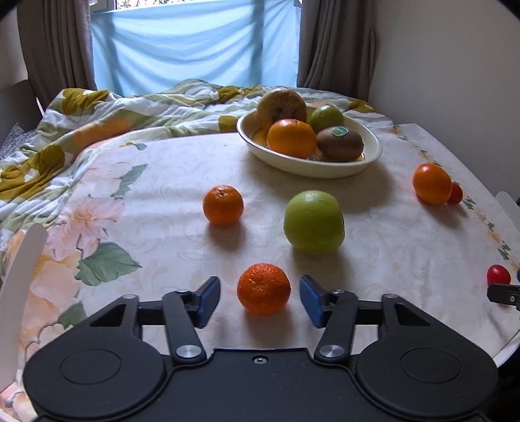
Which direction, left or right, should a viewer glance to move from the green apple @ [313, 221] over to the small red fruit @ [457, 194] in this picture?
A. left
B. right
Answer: B
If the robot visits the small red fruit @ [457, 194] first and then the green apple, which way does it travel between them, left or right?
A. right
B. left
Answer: B
